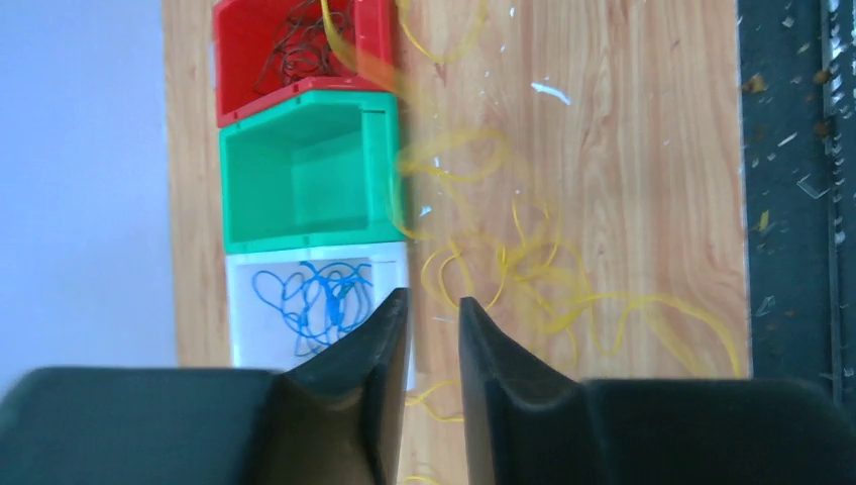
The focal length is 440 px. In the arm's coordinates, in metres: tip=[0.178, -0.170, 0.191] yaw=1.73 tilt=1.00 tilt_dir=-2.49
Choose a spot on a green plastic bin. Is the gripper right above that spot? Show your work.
Green plastic bin: pixel (307, 154)
Spot straight below the gripper: (595, 270)
Offset right in the picture ≈ -0.295 m
Offset up in the picture ≈ 0.103 m
Picture right, in the arm's axes = (cos(yaw), sin(yaw)) = (cos(1.73), sin(1.73)) = (-0.159, 0.987)
Picture up, in the arm's axes = (-sin(yaw), cos(yaw)) = (-0.987, -0.159)
Move = offset right × picture right + offset up × picture up = -0.295 × (-0.159, 0.987) + 0.103 × (-0.987, -0.159) = (-0.055, -0.308) m
Goal = tip + move = (0.178, -0.170) + (-0.055, -0.308) = (0.123, -0.478) m
Distance to move = √((-0.055)² + (-0.308)²) = 0.313 m
Lined up (within 0.02 m)? 0.313 ≥ 0.02, so no
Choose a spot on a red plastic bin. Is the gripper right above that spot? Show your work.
Red plastic bin: pixel (244, 61)
Spot straight below the gripper: (595, 270)
Offset right in the picture ≈ -0.329 m
Offset up in the picture ≈ 0.191 m
Picture right, in the arm's axes = (cos(yaw), sin(yaw)) = (cos(1.73), sin(1.73)) = (-0.159, 0.987)
Picture up, in the arm's axes = (-sin(yaw), cos(yaw)) = (-0.987, -0.159)
Move = offset right × picture right + offset up × picture up = -0.329 × (-0.159, 0.987) + 0.191 × (-0.987, -0.159) = (-0.136, -0.355) m
Goal = tip + move = (0.178, -0.170) + (-0.136, -0.355) = (0.042, -0.525) m
Distance to move = √((-0.136)² + (-0.355)²) = 0.380 m
Lined up (within 0.02 m)? 0.380 ≥ 0.02, so no
